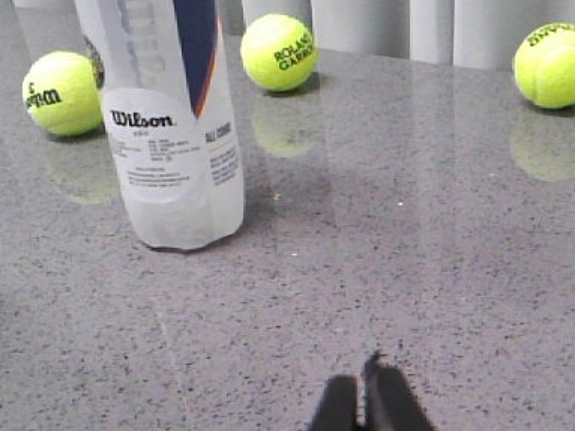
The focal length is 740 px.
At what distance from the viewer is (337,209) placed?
19.06 inches

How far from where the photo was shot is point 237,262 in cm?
44.2

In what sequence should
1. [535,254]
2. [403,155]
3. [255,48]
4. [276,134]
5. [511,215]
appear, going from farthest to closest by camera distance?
[255,48] > [276,134] > [403,155] > [511,215] > [535,254]

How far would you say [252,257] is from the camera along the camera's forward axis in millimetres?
444

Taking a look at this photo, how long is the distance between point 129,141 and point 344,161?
0.602 ft

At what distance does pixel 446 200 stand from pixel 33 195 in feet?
0.953

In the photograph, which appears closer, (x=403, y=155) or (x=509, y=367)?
(x=509, y=367)

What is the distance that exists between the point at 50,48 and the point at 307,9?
294 mm

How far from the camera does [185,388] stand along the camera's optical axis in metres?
0.351

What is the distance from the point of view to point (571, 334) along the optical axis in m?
0.353

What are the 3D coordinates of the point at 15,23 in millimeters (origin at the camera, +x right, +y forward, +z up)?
(-340, 977, 242)

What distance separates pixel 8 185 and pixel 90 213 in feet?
0.292

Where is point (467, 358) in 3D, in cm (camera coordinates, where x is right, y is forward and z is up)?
(8.6, 34.7, -6.8)

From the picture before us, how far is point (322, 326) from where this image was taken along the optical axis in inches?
14.95

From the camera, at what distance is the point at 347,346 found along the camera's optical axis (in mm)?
364

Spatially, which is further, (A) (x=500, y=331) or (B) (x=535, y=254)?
(B) (x=535, y=254)

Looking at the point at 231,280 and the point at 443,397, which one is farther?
the point at 231,280

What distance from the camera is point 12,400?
35.9 cm

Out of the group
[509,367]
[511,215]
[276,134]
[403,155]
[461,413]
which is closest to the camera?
[461,413]

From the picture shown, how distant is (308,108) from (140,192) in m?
0.248

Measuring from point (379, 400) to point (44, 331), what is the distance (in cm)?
33.5

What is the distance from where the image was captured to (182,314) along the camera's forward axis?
15.82 inches

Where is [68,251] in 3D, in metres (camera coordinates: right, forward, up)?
(-0.135, 0.473, -0.022)
